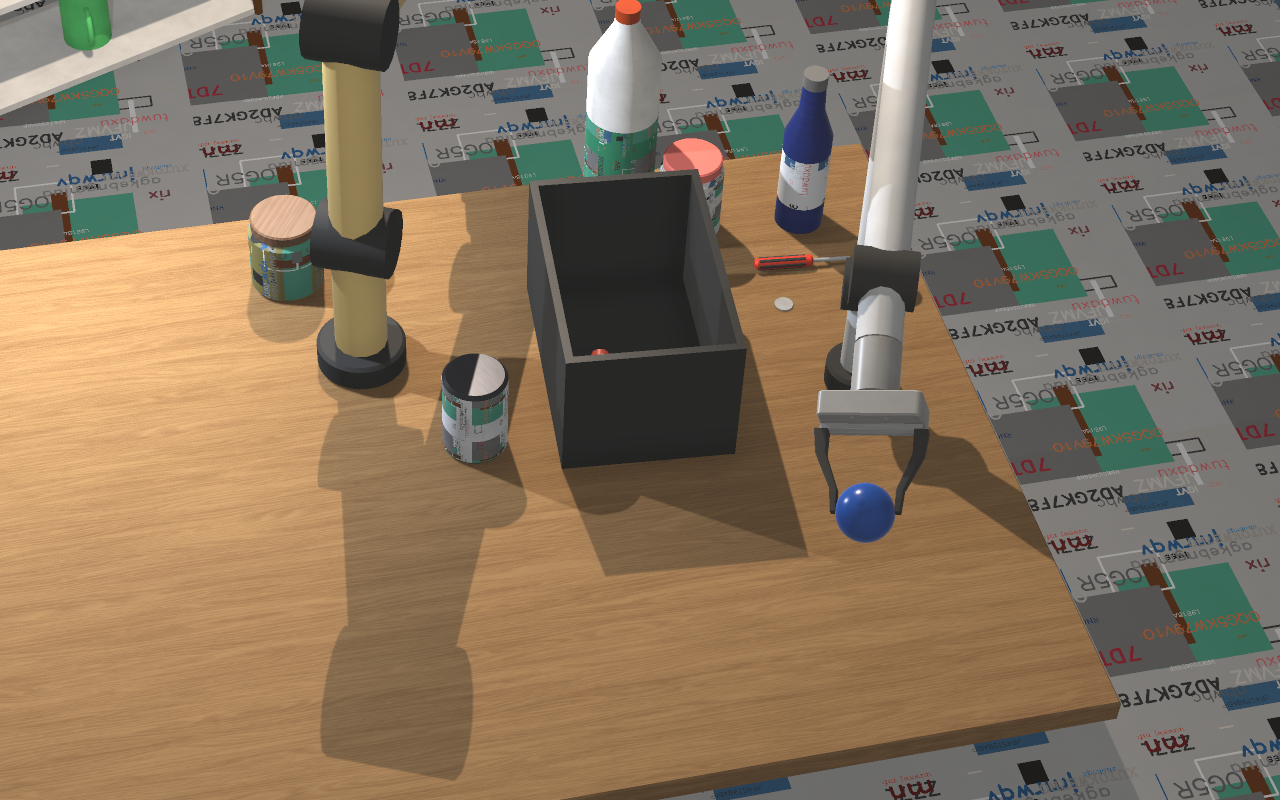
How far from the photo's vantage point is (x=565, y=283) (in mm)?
3020

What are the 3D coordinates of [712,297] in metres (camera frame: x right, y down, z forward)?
(0.083, -0.117, 2.859)

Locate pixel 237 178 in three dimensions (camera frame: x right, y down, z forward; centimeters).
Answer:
(-69.5, -38.2, 431.0)

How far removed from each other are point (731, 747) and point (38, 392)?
915 millimetres

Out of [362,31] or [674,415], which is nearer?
[362,31]

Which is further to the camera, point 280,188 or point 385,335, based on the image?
point 280,188

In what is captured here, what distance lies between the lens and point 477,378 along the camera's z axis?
276.2 cm

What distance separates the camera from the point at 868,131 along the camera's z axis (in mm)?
4481

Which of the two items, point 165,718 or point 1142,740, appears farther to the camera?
point 1142,740

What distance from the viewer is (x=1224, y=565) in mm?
3808

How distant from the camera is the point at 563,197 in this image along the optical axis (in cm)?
291.8

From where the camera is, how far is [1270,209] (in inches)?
172.71

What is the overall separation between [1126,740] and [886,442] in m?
0.918

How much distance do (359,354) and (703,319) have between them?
403 millimetres

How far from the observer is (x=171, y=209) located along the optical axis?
4247 mm

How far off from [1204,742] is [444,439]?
4.433 feet

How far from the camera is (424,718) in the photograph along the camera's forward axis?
257.3 cm
